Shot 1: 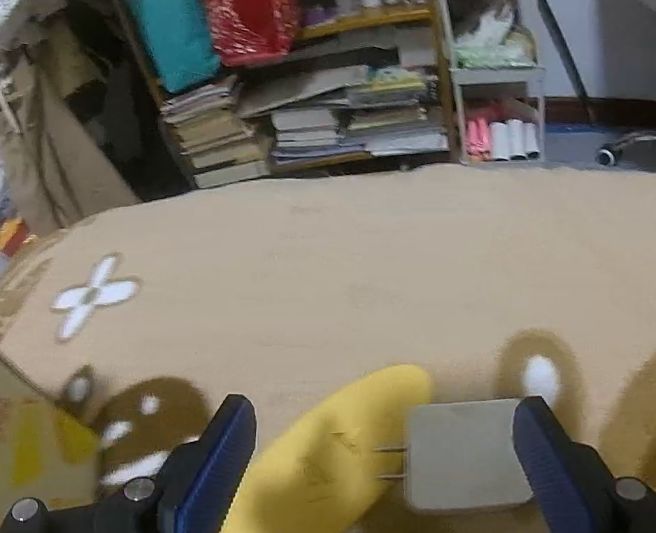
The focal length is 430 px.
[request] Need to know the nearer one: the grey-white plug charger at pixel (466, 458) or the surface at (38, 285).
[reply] the grey-white plug charger at pixel (466, 458)
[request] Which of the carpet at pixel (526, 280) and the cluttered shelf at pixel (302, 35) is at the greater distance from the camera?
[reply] the cluttered shelf
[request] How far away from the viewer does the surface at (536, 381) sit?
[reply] roughly 18.5 centimetres
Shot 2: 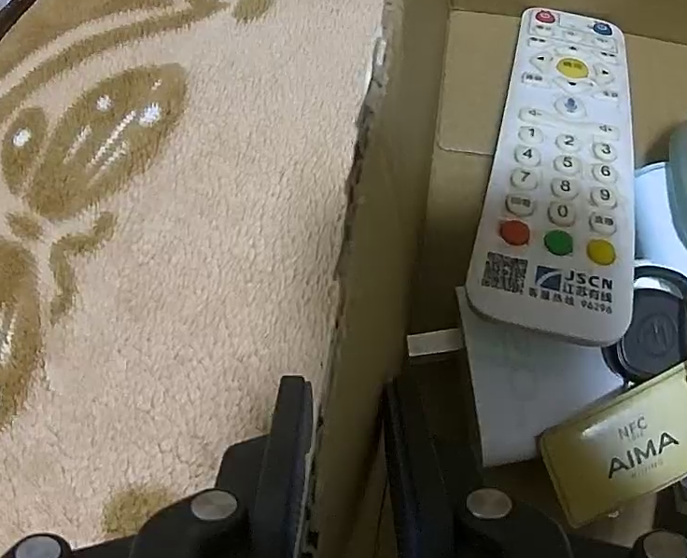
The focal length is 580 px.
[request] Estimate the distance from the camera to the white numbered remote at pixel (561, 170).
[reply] roughly 14.9 centimetres
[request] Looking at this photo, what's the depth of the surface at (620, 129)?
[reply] roughly 15.7 centimetres
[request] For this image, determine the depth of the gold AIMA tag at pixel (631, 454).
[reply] roughly 13.2 centimetres
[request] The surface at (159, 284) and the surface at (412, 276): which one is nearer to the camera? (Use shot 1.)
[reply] the surface at (412, 276)
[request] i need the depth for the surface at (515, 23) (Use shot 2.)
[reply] roughly 20.9 centimetres
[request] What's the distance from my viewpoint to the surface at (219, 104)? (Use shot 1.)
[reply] roughly 93.5 centimetres
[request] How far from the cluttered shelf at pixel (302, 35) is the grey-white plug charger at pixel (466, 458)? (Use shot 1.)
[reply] roughly 86.8 centimetres
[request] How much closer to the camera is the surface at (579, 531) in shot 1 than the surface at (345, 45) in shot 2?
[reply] 17.6 centimetres
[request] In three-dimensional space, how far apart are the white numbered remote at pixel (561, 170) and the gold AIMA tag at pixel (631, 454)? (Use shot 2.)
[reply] roughly 7.9 centimetres
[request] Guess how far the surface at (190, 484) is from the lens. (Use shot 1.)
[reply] roughly 7.4 centimetres
